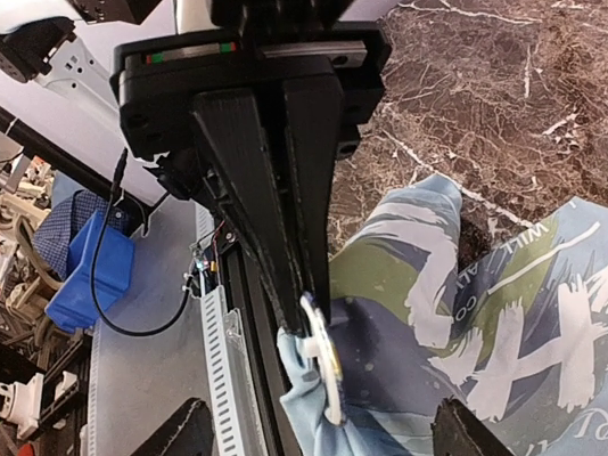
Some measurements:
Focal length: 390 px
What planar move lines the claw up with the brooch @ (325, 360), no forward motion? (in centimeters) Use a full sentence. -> Depth aside, aligning with the brooch @ (325, 360) needs a move of 0.0 cm to the right and 0.8 cm up.
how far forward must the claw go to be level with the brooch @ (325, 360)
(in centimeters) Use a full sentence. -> The brooch @ (325, 360) lies ahead of the gripper tips, along the gripper axis, by 1.5 cm.
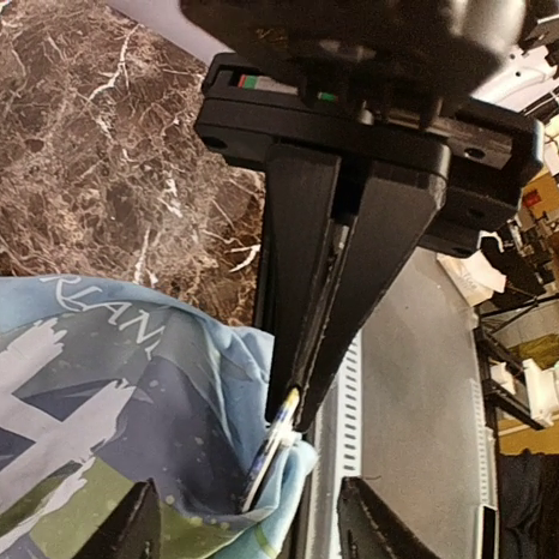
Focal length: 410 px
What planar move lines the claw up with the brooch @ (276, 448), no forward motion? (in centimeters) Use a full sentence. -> Depth aside, aligning with the brooch @ (276, 448) needs a move of 1.0 cm to the right and 0.6 cm up.
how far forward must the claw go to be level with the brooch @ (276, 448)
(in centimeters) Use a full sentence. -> The brooch @ (276, 448) lies ahead of the gripper tips, along the gripper axis, by 1.4 cm.
